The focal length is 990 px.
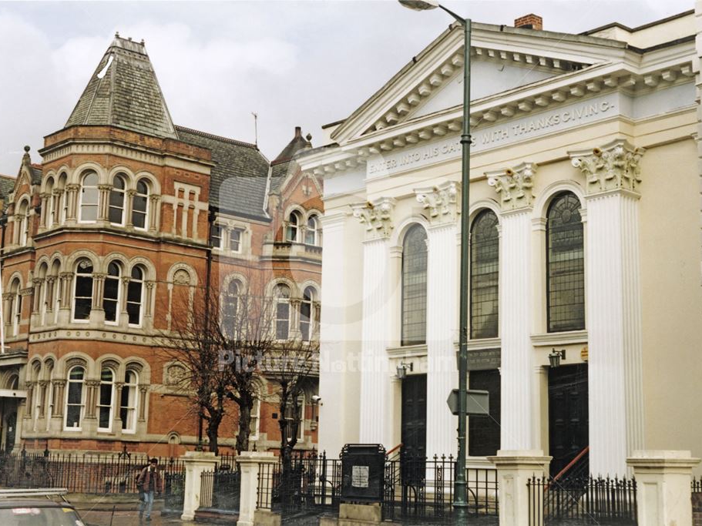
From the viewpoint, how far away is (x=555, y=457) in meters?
26.3

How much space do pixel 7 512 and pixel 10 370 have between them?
34881mm

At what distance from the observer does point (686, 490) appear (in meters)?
16.9

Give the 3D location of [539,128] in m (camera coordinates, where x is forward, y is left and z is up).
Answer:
(27.32, -5.17, 3.67)

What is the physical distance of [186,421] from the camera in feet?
144

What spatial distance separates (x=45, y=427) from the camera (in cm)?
4130

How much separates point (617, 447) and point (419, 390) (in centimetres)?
776

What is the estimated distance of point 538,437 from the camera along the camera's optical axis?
26.1 metres

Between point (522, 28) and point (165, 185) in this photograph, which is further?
point (165, 185)

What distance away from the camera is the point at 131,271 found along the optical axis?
142ft

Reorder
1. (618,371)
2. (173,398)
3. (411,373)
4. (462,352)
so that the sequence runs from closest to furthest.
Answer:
(462,352)
(618,371)
(411,373)
(173,398)

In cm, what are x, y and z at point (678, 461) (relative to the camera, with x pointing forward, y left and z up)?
(1669, -547, -332)

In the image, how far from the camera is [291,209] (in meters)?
49.2

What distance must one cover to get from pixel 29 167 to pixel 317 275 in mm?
14808

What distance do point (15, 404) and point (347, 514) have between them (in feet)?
86.3

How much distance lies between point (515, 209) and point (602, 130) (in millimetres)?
3260

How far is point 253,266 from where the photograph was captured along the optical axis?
156 ft

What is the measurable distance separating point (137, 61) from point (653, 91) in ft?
92.7

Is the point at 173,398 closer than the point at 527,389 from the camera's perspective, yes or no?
No

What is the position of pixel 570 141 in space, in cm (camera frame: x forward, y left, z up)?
(2660, -585, 325)

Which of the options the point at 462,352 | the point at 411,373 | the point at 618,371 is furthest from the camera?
the point at 411,373

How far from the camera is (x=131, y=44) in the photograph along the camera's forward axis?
47.2 metres

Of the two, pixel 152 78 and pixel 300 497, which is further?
pixel 152 78
